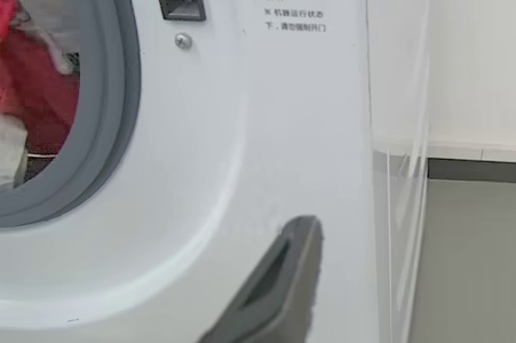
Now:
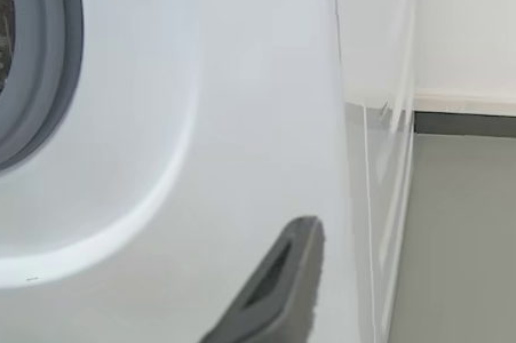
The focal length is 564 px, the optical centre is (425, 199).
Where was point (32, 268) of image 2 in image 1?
[75, 309]
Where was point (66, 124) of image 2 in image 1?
[119, 174]
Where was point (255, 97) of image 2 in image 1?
[293, 156]
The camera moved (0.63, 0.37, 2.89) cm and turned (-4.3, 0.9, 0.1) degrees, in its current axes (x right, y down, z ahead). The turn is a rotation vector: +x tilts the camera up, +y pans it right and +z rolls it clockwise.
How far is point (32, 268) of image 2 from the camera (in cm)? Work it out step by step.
Same point in image 1: (75, 309)
Lens distortion: too large to triangulate
Depth by eye ≈ 39.3 cm
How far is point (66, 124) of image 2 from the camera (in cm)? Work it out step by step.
Same point in image 1: (119, 174)
Lens distortion: small
Without the rotation = (119, 174) rotated by (4.3, -0.9, -0.1) degrees = (105, 132)
Disparity in x = 105 - 66 = 39 px
Pixels from centre = 105 - 425 = -320 px
Depth = (focal length · move right - pixels from centre · move ahead) / disparity = (564 · 0.63 - (-320) · 2.89) / 39 = (355.32 - (-924.8)) / 39 = 1280.12 / 39 = 32.8 cm
